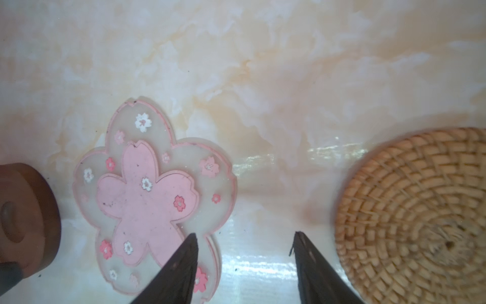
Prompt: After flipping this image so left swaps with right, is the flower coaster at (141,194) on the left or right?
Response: Right.

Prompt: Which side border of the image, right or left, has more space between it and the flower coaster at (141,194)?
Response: Right.

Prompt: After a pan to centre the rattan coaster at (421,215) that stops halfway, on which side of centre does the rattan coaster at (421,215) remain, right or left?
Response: Right.

